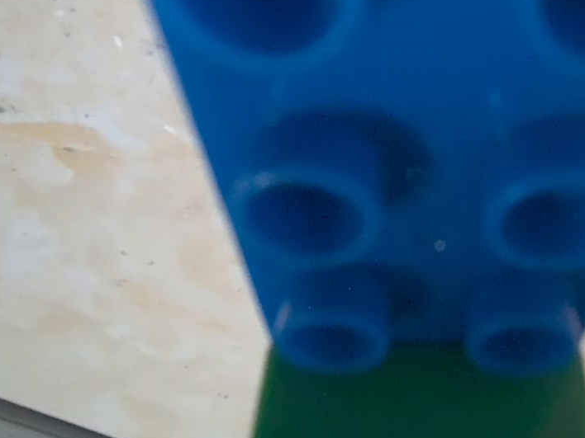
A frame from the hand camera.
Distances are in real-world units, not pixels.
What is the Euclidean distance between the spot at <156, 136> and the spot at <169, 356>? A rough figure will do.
about 78 mm
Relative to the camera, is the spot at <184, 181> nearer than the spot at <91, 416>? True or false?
true
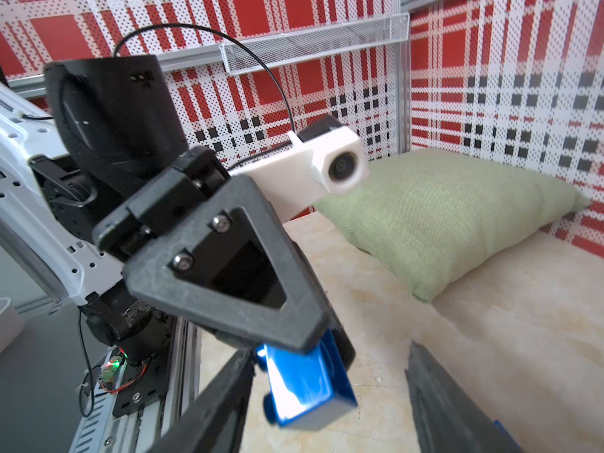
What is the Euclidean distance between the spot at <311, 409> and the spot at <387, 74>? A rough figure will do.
about 849 mm
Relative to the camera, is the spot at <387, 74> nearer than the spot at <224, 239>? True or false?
false
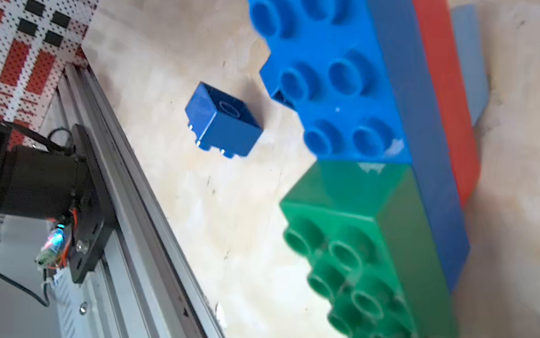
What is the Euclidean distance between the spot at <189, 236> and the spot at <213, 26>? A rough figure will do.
about 151 mm
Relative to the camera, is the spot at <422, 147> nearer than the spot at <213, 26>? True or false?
true
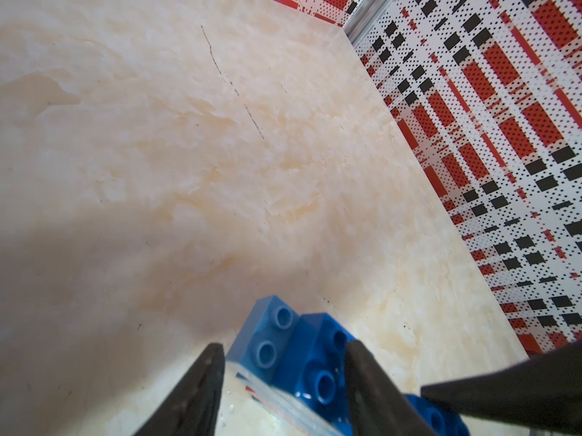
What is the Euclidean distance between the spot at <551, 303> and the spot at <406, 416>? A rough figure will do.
about 599 mm
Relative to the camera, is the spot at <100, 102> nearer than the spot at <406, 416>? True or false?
false
